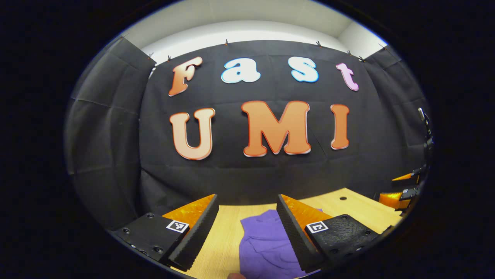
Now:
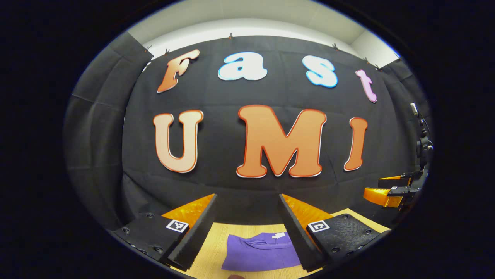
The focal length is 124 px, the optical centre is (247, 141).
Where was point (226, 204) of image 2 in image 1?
[237, 182]
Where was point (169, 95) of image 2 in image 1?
[181, 97]
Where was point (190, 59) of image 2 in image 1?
[195, 66]
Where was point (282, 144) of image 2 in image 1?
[276, 128]
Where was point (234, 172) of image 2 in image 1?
[242, 152]
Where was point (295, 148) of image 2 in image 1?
[287, 131]
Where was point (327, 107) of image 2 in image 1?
[310, 98]
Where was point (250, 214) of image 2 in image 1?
[258, 189]
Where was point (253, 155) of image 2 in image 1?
[255, 138]
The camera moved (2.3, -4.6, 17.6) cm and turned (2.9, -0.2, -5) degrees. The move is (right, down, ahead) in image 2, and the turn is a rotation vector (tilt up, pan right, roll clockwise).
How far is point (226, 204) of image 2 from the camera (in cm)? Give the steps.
In image 1: (237, 182)
Lens distortion: too large to triangulate
Estimated depth ≈ 54.9 cm
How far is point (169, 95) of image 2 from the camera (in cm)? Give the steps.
In image 1: (181, 97)
Lens distortion: too large to triangulate
Estimated depth ≈ 55.5 cm
